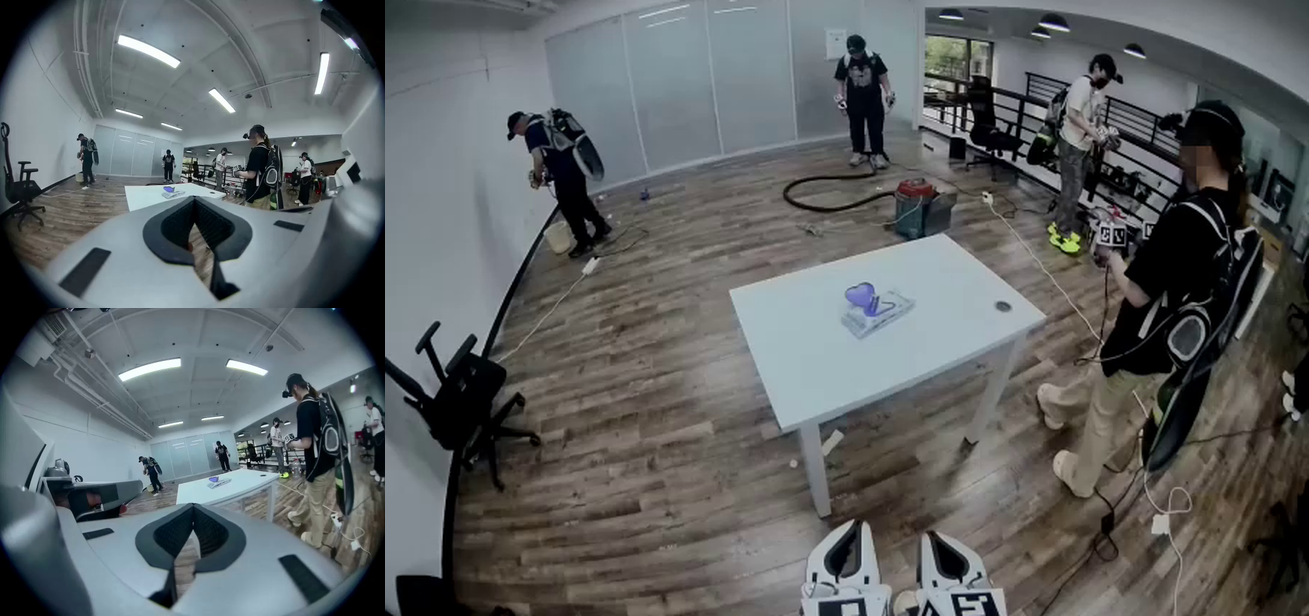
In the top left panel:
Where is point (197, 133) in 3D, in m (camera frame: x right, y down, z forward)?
(0.336, -1.170, 5.295)

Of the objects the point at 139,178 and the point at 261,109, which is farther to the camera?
the point at 139,178

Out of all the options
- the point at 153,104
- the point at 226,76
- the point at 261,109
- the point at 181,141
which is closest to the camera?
the point at 226,76

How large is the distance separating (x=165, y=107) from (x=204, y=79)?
2.461 m

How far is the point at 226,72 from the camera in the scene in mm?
1954

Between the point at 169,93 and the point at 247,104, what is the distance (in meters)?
3.082

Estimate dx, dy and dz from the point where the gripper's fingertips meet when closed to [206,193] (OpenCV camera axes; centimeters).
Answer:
(13.2, 36.8, 78.5)

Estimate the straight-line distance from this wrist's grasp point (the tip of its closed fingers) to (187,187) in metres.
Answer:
1.035

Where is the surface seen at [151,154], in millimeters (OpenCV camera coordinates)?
(-2279, 41, 4856)

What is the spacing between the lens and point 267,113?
259.6 centimetres

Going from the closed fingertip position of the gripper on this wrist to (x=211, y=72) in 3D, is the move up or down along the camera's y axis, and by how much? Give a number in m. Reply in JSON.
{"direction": "up", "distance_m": 2.314}

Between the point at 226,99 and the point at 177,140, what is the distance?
433.9 cm

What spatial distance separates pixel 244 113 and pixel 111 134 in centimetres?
609.2

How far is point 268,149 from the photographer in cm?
79.9

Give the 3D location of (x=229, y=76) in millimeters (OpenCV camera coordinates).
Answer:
(1065, -2204, 2062)

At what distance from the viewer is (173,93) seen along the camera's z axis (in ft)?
10.216

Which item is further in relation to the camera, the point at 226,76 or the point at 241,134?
the point at 241,134

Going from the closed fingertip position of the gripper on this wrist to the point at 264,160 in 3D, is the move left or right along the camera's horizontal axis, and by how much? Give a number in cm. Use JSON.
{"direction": "right", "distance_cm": 71.8}

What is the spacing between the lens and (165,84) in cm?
273.5

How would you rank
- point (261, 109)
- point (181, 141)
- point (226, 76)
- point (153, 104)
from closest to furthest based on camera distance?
point (226, 76)
point (261, 109)
point (153, 104)
point (181, 141)

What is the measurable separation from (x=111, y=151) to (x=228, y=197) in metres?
5.322

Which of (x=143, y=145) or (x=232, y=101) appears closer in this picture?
(x=232, y=101)

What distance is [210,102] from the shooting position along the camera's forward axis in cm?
355.4

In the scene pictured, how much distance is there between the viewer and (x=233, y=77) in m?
2.051

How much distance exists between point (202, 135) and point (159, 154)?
2692mm

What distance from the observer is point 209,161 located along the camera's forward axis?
23.685 ft

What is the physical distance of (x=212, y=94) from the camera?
1.955 meters
